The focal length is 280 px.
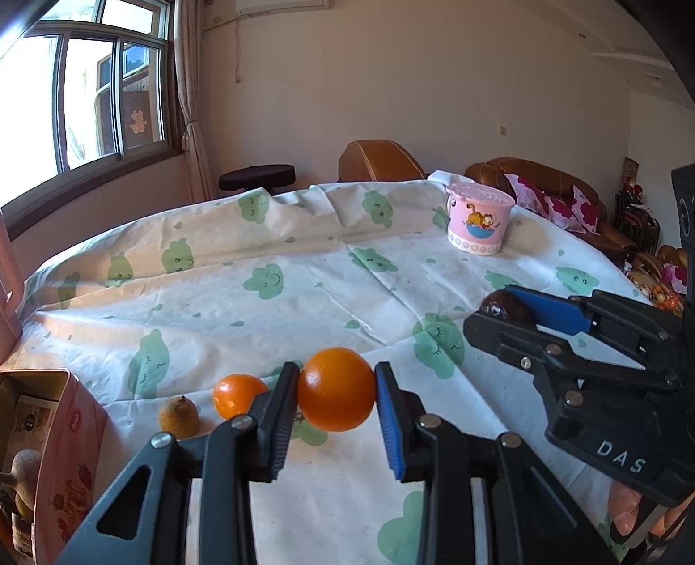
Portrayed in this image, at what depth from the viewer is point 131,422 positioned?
0.128 metres

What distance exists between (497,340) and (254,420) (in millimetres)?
103

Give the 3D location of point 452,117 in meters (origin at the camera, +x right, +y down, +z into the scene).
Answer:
(0.980, -1.543, 2.071)

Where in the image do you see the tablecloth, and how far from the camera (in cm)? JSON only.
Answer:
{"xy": [299, 299], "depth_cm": 25.7}

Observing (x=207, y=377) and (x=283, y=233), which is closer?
(x=207, y=377)

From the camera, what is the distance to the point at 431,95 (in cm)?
195.9

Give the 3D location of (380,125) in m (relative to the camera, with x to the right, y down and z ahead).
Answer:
(0.304, -1.389, 2.119)

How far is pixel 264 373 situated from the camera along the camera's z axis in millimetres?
181

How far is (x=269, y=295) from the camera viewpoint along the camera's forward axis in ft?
0.862

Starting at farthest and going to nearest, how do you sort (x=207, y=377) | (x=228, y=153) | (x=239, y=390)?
(x=228, y=153), (x=207, y=377), (x=239, y=390)

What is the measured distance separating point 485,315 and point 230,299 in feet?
0.756

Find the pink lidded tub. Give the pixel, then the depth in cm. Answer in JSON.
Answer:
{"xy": [478, 223], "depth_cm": 33.2}

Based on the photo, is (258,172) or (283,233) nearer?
(283,233)

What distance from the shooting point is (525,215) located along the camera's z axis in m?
0.376

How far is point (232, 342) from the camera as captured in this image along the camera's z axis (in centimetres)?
20.0

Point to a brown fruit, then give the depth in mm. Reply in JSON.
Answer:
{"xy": [179, 416], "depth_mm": 125}

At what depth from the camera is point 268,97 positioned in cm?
190.5

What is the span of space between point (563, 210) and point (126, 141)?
3.399m

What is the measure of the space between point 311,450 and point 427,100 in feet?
8.695

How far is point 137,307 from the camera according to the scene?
235 mm

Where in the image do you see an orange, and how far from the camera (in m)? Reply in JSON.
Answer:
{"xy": [336, 388], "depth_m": 0.101}
